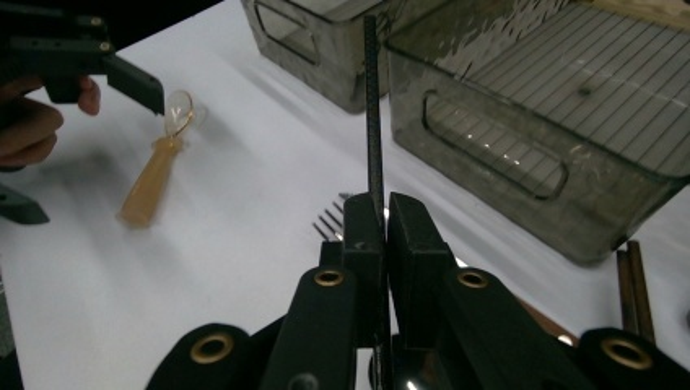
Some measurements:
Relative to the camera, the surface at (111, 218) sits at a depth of 25.5 centimetres.
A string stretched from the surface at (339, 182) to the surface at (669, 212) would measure 19.1 centimetres.
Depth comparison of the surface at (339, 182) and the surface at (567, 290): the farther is the surface at (339, 182).
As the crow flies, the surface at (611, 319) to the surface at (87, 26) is 34.0 centimetres.
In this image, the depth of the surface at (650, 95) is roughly 24.7 centimetres.
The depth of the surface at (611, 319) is 16.8 centimetres.
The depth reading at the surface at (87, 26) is 22.3 centimetres.
